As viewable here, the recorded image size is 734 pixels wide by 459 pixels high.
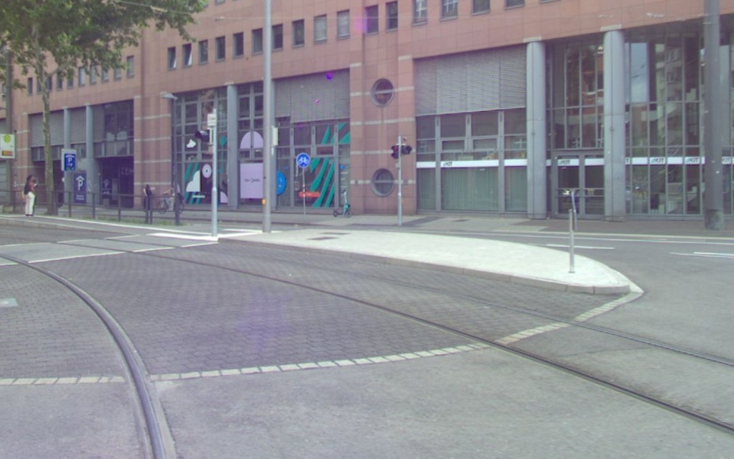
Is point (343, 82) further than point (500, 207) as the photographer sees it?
Yes

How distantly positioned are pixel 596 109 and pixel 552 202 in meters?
5.48

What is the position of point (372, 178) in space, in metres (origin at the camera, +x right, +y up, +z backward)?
(0.20, 2.32, -31.43)

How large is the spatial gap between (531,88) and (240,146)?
52.2 feet

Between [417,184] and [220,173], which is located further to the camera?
[220,173]

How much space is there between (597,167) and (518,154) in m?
4.65

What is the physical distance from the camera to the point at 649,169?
2651cm

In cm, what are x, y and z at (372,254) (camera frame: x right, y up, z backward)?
(8, -46, -1326)

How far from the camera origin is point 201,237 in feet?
60.4

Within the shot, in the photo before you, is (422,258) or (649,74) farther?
(649,74)

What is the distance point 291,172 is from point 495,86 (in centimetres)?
1124

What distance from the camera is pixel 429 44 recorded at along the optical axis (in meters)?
29.2

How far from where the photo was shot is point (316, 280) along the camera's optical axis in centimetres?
1053

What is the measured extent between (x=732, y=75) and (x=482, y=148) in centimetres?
902

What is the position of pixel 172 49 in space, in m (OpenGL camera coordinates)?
(-11.83, 10.66, -39.16)

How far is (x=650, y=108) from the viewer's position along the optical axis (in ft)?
86.6

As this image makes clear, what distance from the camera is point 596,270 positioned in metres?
10.7

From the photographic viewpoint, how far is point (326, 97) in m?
32.5

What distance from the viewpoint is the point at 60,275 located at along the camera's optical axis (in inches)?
419

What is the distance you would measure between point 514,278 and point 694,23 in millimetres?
19422

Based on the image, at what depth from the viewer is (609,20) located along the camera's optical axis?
25329 mm

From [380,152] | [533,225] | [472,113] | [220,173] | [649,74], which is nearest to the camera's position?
[533,225]

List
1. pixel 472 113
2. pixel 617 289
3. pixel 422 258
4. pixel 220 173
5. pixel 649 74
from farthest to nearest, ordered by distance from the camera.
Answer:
pixel 220 173 > pixel 472 113 > pixel 649 74 > pixel 422 258 > pixel 617 289
